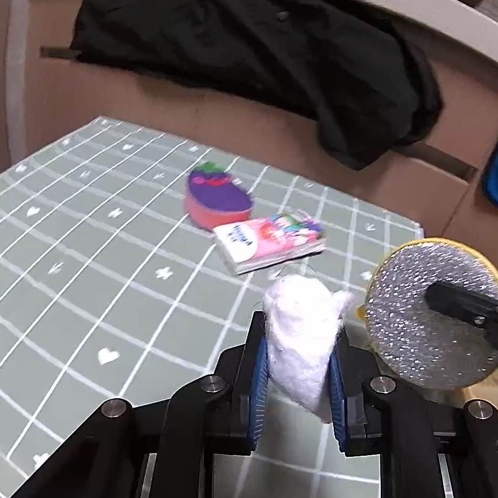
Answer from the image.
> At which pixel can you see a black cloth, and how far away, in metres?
(262, 54), 0.387m
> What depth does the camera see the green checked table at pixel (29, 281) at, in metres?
0.214m
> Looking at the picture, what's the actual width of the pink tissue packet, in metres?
0.049m
